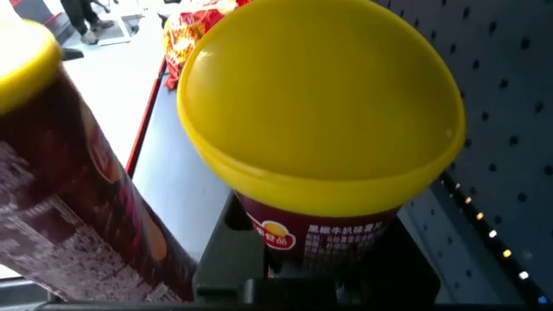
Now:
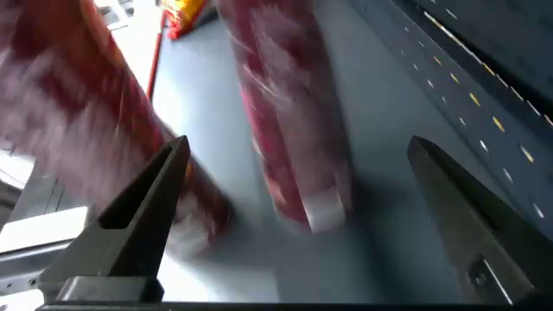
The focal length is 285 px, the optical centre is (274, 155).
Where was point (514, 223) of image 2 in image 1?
on the gripper
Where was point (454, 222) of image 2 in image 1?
on the gripper
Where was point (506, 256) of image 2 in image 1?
on the gripper
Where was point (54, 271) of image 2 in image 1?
on the gripper
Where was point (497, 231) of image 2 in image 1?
on the gripper
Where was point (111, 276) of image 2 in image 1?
on the gripper
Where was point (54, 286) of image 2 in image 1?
on the gripper
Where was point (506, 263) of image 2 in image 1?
on the gripper
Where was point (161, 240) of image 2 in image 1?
on the gripper
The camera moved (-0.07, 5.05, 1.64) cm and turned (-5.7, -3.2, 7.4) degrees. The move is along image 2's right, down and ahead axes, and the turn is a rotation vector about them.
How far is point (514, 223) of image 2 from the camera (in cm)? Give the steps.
Same point in image 1: it moves with the camera, so can't triangulate
Depth by eye ≈ 7.6 cm
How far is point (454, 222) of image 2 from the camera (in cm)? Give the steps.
Same point in image 1: it moves with the camera, so can't triangulate
Depth by eye ≈ 8.9 cm
